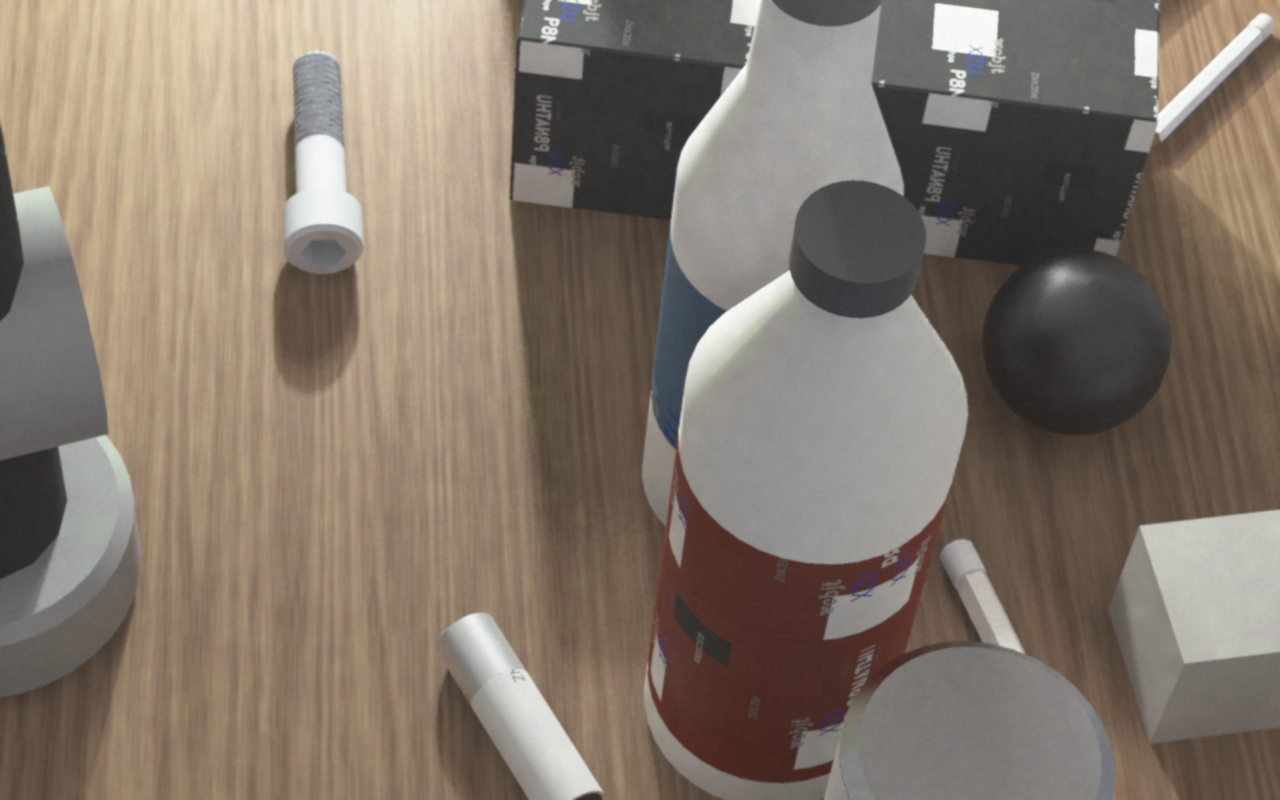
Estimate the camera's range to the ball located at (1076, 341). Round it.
approx. 85 cm

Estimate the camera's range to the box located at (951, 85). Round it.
approx. 87 cm

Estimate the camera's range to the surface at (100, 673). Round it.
approx. 82 cm

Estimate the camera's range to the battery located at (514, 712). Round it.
approx. 80 cm

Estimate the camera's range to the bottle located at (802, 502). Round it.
approx. 69 cm

